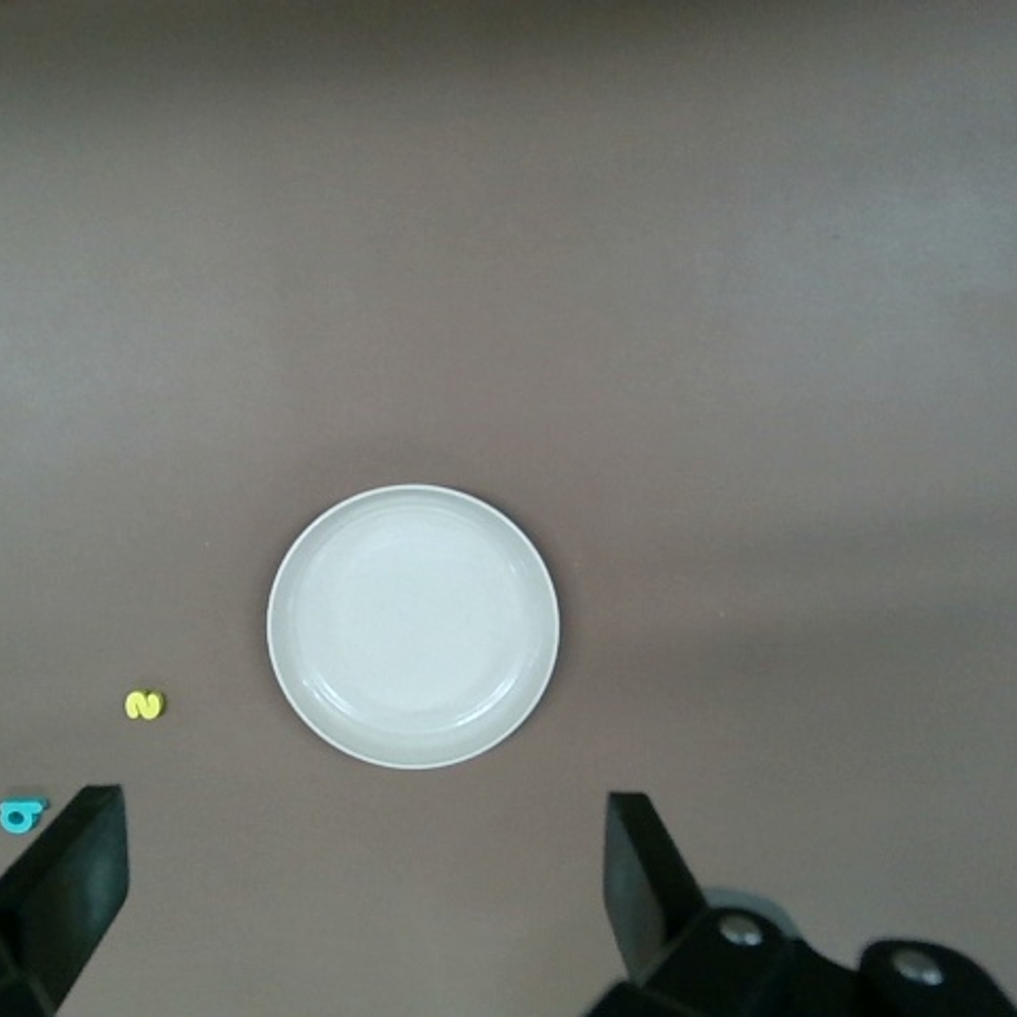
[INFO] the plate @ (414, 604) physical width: 19.8 cm.
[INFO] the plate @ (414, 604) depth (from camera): 57.5 cm.
